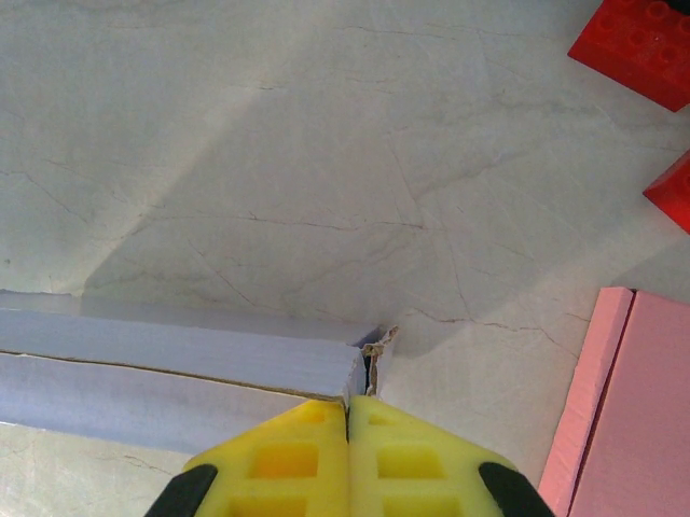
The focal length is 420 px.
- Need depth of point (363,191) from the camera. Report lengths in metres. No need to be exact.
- Maybe 0.24 metres.
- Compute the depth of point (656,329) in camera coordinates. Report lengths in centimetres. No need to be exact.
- Roughly 19 centimetres from the viewpoint.
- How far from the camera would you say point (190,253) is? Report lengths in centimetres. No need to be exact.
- 26 centimetres.
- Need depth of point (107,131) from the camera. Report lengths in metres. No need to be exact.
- It's roughly 0.27 metres from the lens.
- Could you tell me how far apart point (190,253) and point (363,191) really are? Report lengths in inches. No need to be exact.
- Roughly 4 inches in a straight line.
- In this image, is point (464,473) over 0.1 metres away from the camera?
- Nope.
